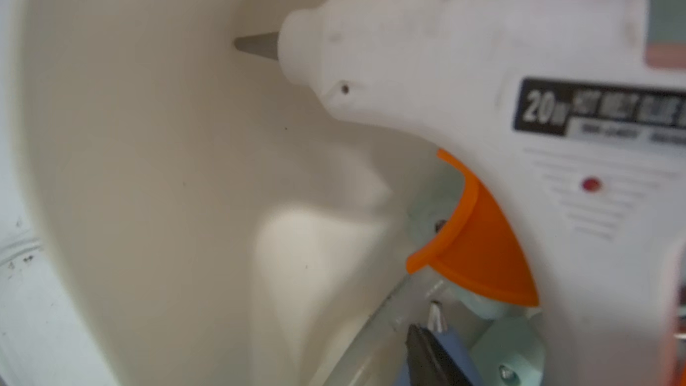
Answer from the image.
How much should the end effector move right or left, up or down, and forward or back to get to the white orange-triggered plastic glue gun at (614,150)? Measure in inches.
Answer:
right: 1.9 inches, then up: 2.6 inches, then back: 0.6 inches
